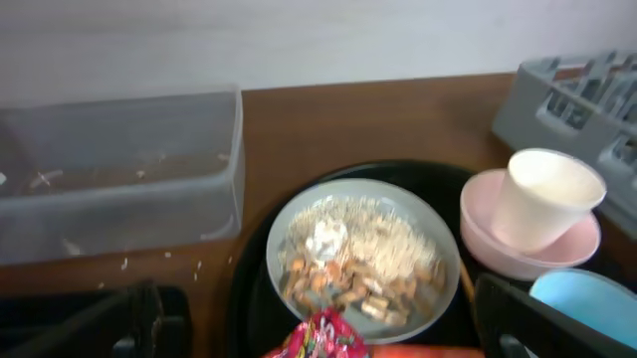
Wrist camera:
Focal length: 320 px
Does the large round black tray at pixel (262, 322) lie on the left-hand or right-hand side of the gripper? Answer in a sentence.
That's left.

Could you estimate how far the large round black tray at pixel (262, 322) is from the camera? Tell me briefly.
Approximately 284 millimetres.

To get the large round black tray at pixel (262, 322) straight ahead of the gripper, up or down in its camera view? Answer in a sentence.
Head down to aim at the large round black tray at pixel (262, 322).

